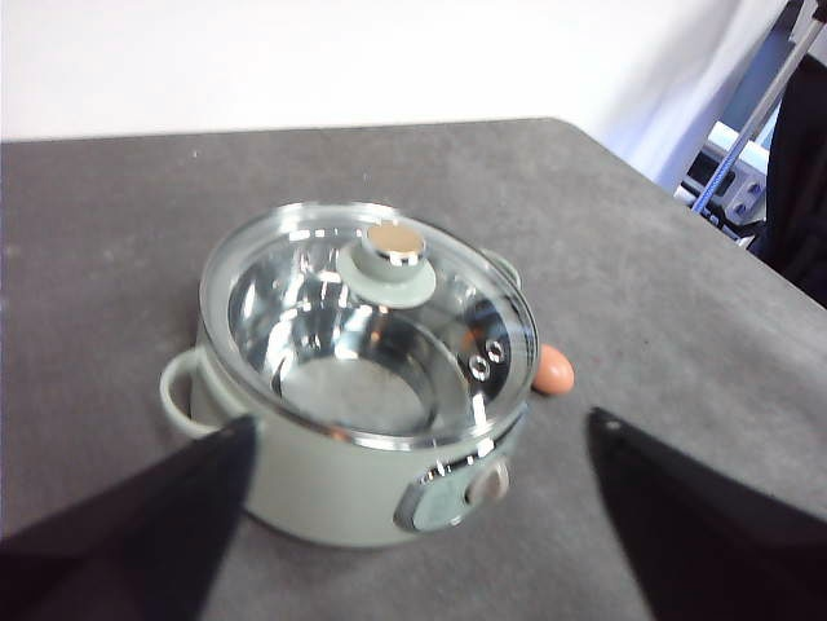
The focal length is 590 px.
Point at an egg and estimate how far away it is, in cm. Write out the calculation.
Position in the image: (556, 374)
Edges: (551, 394), (560, 352)
Span in the image = sqrt((560 - 551)^2 + (394 - 352)^2) = 43 px
True span: about 4.3 cm
Depth = focal length * true span / span in the image = 590 * 4.3 / 43 = 59.0 cm
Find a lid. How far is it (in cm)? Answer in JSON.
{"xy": [380, 333], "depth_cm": 53.2}
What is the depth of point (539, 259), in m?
0.769
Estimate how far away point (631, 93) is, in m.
1.268
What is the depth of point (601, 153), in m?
1.084
